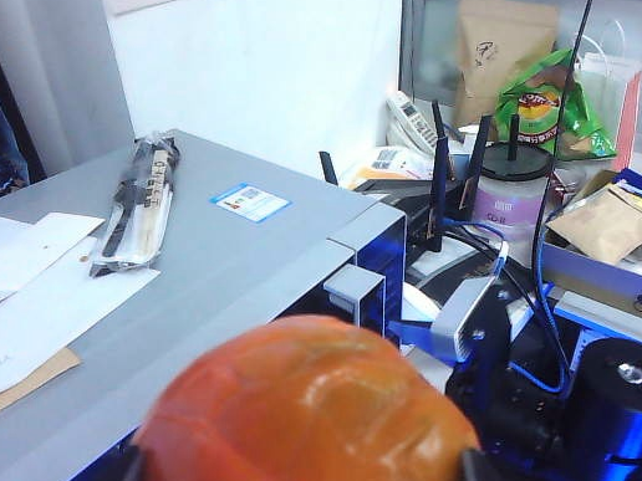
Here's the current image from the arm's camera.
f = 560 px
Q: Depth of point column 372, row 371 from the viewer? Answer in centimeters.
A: 10.3 centimeters from the camera.
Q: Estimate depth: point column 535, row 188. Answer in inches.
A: Close to 35.7 inches.
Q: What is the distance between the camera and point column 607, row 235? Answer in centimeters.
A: Somewhere near 78.1 centimeters.
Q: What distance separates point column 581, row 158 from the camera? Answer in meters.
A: Around 0.972 meters.
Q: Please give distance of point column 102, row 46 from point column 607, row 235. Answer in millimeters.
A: The distance is about 705 millimeters.
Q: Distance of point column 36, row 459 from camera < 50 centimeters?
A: yes
